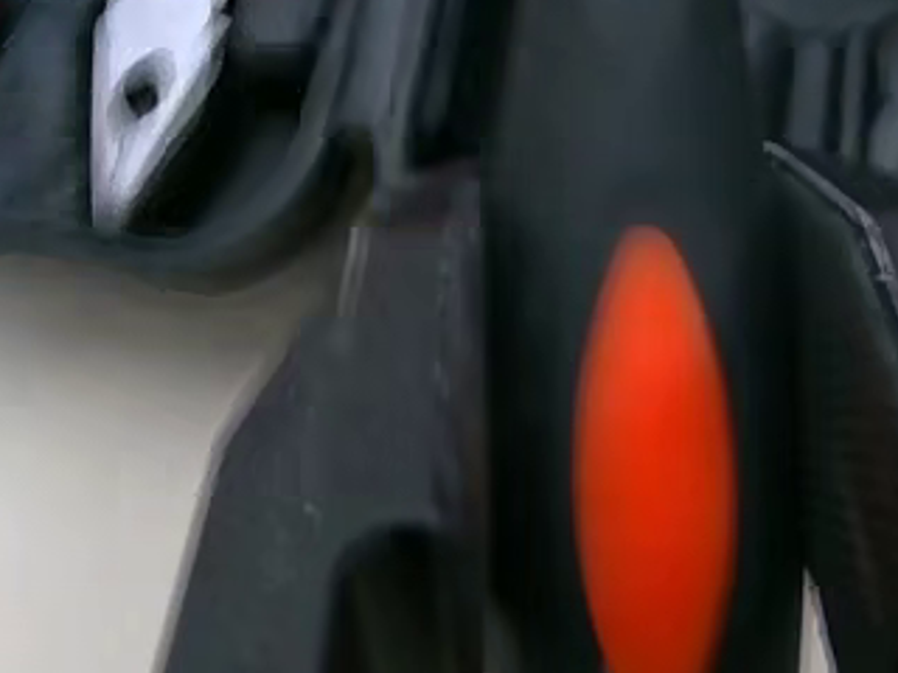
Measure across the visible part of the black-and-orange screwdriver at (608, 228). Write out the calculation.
Real size ≈ 2.1 cm
Opposite edges: (487, 232), (776, 223)
Apparent size = √((776 − 487)² + (232 − 223)²) = 289 px
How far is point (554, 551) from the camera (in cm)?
7.4
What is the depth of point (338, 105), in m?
0.169
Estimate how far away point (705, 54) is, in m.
0.081
